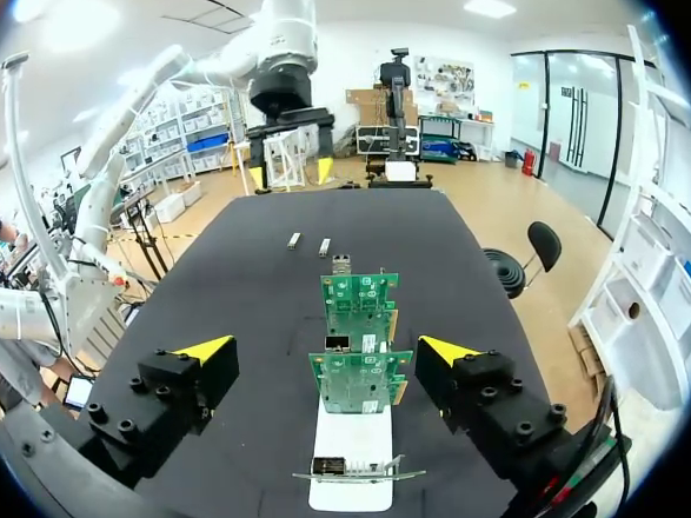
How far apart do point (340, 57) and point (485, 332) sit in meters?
4.034

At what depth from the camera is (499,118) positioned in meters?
3.416

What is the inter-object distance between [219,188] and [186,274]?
3274 mm

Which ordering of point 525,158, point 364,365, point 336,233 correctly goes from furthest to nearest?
1. point 525,158
2. point 336,233
3. point 364,365

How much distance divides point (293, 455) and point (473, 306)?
12.56 inches

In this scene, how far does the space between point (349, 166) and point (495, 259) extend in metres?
2.746

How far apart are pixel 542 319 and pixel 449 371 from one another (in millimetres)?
1594

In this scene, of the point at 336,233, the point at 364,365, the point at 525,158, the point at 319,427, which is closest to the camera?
the point at 364,365

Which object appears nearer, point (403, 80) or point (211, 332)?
point (211, 332)

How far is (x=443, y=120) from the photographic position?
340.2 cm

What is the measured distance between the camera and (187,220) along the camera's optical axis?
8.066 ft

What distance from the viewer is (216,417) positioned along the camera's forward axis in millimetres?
223

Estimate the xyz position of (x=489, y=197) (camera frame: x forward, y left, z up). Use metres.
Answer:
(2.442, -1.649, 0.695)

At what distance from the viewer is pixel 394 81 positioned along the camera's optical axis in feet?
6.067

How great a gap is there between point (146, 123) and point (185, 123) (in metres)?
0.976

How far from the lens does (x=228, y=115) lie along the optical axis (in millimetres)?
2984

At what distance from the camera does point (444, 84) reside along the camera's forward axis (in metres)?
3.184

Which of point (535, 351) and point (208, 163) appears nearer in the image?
point (535, 351)

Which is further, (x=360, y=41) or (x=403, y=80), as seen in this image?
(x=360, y=41)

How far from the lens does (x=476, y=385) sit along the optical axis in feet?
0.207

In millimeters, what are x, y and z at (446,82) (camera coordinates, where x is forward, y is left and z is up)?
(3167, -1750, 2957)

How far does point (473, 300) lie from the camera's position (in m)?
0.354

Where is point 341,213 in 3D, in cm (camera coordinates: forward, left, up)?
(60.7, 0.9, 11.2)
